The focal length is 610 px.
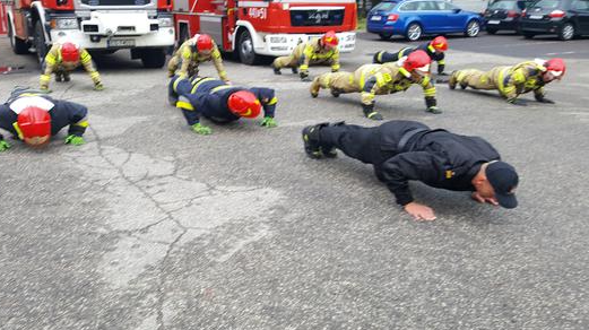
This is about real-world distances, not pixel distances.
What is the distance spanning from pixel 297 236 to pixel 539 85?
22.4ft

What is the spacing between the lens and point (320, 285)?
12.0 feet

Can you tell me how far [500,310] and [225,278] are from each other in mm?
1607

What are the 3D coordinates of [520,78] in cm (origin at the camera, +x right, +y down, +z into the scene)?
(349, -134, 961)

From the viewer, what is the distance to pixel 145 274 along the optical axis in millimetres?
3778

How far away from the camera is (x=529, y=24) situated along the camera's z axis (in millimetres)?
23615

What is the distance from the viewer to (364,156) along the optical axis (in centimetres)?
544

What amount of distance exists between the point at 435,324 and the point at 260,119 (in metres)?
5.28

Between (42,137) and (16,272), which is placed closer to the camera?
(16,272)

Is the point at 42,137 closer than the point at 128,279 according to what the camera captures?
No

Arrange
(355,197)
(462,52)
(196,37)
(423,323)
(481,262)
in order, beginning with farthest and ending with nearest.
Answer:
(462,52), (196,37), (355,197), (481,262), (423,323)

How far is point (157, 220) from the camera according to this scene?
4636 mm

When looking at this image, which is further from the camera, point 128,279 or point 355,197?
point 355,197

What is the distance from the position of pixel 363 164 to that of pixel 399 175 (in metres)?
1.57

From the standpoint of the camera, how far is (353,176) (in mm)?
5775

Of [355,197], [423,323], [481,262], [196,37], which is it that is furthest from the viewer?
[196,37]

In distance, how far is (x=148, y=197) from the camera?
16.9 ft

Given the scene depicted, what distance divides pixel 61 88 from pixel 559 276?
911 cm

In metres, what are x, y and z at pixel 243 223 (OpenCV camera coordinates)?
(-0.39, 0.44, 4.60)

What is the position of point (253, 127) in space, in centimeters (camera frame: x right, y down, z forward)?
(-52, -48, 773)

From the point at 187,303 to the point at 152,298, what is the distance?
8.5 inches

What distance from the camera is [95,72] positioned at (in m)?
10.3

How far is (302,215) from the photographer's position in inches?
188
